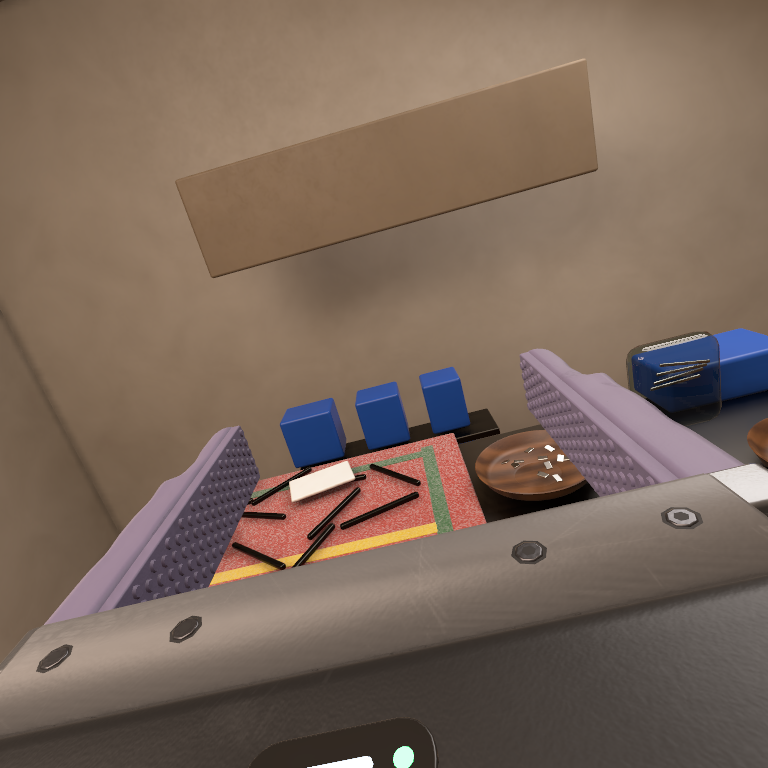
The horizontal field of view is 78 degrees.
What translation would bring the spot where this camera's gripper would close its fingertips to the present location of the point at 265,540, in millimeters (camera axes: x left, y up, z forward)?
(226, -286, 715)

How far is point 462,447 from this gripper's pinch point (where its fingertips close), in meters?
0.899

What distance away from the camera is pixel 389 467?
1.039 metres

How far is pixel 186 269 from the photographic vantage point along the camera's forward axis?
2309 millimetres

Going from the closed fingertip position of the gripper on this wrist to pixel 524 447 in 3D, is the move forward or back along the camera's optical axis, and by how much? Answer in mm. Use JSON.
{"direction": "forward", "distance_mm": 770}

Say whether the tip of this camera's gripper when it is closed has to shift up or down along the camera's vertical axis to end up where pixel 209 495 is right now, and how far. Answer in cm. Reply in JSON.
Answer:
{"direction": "down", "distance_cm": 2.2}

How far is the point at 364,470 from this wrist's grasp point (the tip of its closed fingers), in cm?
88.9

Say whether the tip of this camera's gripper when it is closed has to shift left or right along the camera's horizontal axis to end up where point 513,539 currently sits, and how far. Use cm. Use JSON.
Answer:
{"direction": "right", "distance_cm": 1.8}

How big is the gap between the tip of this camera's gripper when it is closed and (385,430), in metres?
1.417

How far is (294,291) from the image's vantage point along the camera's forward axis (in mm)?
2351

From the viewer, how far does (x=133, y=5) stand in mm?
1964

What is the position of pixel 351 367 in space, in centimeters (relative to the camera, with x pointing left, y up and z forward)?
(17.1, 8.7, 248.2)

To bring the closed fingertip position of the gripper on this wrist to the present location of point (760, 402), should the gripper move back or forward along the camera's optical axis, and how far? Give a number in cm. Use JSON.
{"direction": "forward", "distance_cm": 72.9}

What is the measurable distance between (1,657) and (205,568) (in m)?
2.584

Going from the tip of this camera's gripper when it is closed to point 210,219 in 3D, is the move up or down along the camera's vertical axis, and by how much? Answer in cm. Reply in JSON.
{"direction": "up", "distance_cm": 58.2}

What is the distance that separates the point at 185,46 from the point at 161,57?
0.378 feet

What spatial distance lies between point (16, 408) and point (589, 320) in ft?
9.471

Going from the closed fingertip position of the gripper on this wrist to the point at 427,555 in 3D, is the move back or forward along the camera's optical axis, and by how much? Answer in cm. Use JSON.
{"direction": "back", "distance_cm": 11.6}

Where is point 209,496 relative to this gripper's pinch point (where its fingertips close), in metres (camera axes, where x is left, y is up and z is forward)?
(0.055, -0.022, -0.038)

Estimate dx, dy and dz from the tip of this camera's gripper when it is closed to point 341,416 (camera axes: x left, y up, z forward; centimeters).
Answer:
(23.2, -16.4, 238.5)
